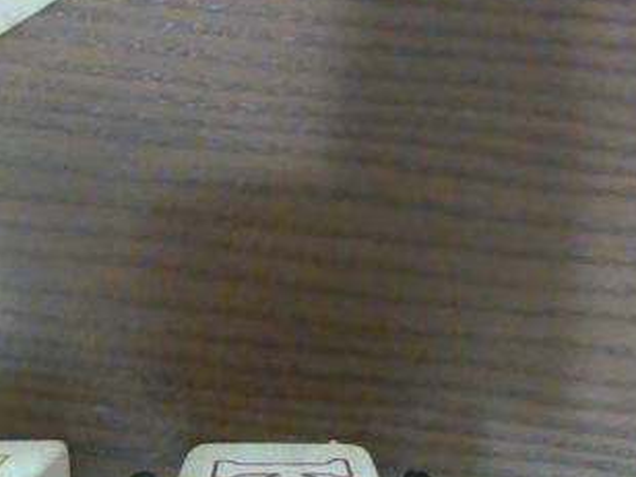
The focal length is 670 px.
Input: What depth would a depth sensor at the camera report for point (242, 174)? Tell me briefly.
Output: The camera is 10.5 cm from point (242, 174).
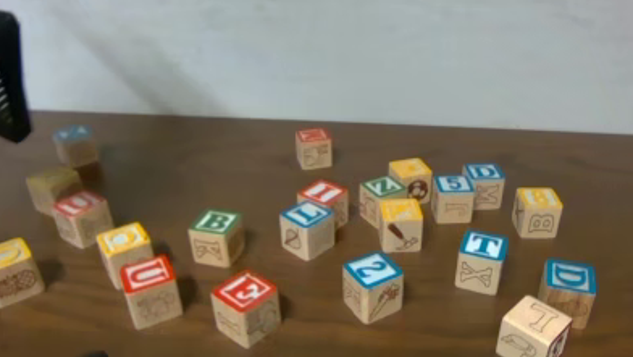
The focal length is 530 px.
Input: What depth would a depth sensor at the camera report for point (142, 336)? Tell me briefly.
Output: The camera is 33.6 cm from point (142, 336).
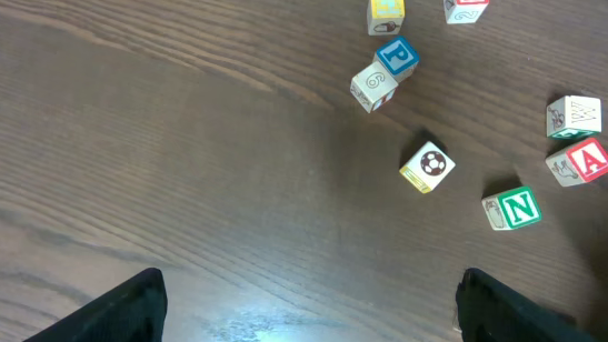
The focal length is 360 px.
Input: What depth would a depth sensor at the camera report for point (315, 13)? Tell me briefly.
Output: The camera is 36.7 cm from point (315, 13).
